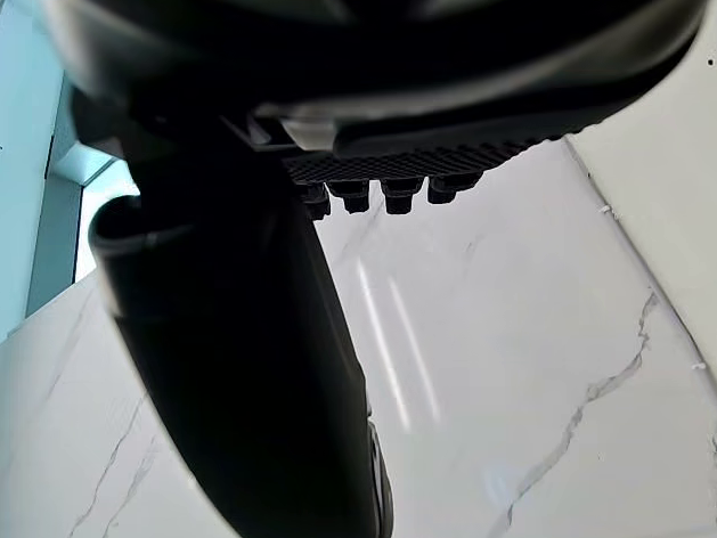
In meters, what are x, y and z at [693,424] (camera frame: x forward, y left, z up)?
(0.342, -0.347, -0.161)

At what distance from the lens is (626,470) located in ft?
1.171

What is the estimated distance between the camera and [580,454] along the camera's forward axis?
1.246 feet

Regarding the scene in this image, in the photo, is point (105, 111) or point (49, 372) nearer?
point (105, 111)

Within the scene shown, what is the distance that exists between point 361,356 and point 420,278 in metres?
0.153

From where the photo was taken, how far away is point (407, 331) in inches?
20.49

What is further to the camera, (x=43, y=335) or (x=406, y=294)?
(x=43, y=335)

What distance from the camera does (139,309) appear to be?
5.0cm

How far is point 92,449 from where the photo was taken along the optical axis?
866 mm

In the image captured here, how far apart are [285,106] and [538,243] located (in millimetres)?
488

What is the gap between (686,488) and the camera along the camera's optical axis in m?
0.329

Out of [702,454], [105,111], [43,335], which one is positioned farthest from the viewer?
[43,335]

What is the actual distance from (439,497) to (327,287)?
481 mm

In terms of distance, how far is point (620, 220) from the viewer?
0.429 m

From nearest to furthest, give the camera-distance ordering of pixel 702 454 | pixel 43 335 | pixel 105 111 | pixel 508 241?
pixel 105 111
pixel 702 454
pixel 508 241
pixel 43 335

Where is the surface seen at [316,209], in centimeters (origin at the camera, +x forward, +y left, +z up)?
(12.1, 1.5, 2.1)

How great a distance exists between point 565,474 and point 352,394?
1.458 feet

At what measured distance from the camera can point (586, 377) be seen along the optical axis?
398 millimetres

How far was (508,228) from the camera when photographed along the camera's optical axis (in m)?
0.493

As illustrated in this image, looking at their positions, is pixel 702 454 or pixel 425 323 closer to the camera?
pixel 702 454

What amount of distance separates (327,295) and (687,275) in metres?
0.446

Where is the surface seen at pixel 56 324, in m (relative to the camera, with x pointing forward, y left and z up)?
(1.159, 0.999, -0.183)

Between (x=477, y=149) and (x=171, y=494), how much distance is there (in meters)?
0.884
